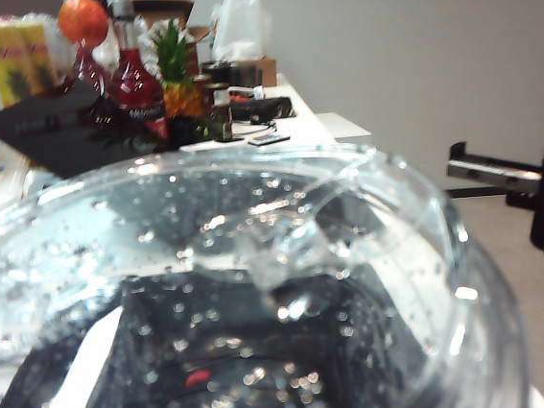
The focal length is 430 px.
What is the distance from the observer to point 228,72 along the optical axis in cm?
117.3

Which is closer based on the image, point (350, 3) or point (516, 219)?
point (350, 3)

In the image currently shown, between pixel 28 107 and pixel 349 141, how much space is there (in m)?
1.15

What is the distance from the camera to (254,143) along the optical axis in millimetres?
812

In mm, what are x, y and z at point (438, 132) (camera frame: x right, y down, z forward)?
(818, -353, 2139)

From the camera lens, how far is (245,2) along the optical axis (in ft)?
4.74

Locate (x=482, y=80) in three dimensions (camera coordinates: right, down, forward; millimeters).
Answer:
(991, -584, 2063)

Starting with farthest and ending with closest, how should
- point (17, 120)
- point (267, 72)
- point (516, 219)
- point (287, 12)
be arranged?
point (516, 219), point (287, 12), point (267, 72), point (17, 120)

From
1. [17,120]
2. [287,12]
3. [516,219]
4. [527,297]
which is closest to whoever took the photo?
[17,120]

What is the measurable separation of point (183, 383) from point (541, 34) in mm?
2402

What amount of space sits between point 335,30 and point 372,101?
0.36 metres

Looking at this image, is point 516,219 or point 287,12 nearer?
point 287,12

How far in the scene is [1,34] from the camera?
2.196ft

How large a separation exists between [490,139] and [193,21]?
60.36 inches

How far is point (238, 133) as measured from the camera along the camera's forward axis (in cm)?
88.4

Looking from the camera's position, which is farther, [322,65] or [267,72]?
[322,65]

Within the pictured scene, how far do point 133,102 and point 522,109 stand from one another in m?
2.08

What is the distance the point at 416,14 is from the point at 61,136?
1840mm

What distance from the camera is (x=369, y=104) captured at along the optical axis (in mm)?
2035

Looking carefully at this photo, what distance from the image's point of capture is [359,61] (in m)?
1.95

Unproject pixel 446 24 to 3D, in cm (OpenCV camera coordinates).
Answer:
(77.3, -79.5, 194.0)

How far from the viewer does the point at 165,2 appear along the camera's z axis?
1.50 metres

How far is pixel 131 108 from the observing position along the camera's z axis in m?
0.68
